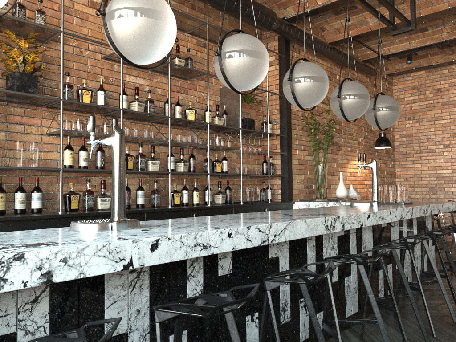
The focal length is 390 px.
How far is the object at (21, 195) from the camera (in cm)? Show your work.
Edges: (20, 176), (20, 214)
True size ≈ 30.0 cm
Size in pixels = 214 - 176 = 38 px
Distance from the camera = focal length × true size / size in pixels = 390 × 30.0 / 38 = 307.9 cm
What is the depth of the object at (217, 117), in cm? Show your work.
Edges: (218, 104), (218, 125)
True size ≈ 25.4 cm
Size in pixels = 125 - 104 = 21 px
Distance from the camera = focal length × true size / size in pixels = 390 × 25.4 / 21 = 471.7 cm
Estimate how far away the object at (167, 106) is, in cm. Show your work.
Edges: (168, 92), (168, 116)
True size ≈ 25.6 cm
Size in pixels = 116 - 92 = 24 px
Distance from the camera = focal length × true size / size in pixels = 390 × 25.6 / 24 = 416.0 cm
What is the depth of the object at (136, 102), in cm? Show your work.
Edges: (138, 87), (134, 111)
True size ≈ 24.4 cm
Size in pixels = √((138 - 134)² + (111 - 87)²) = 24 px
Distance from the camera = focal length × true size / size in pixels = 390 × 24.4 / 24 = 396.5 cm
